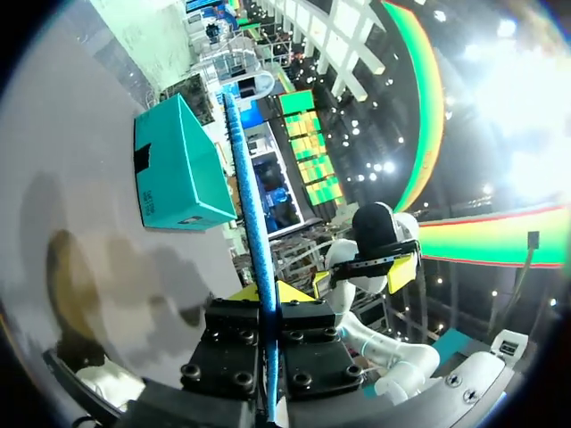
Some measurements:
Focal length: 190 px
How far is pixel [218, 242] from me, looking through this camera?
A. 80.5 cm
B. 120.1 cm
A. 80.5 cm
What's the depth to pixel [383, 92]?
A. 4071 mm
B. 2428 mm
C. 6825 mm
A. 4071 mm
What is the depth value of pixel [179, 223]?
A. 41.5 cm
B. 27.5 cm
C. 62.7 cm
A. 41.5 cm
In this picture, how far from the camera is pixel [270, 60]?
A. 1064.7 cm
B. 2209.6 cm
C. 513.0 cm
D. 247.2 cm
C. 513.0 cm
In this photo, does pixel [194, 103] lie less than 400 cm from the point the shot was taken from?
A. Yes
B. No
A. Yes
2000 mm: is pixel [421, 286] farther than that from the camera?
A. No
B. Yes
B. Yes
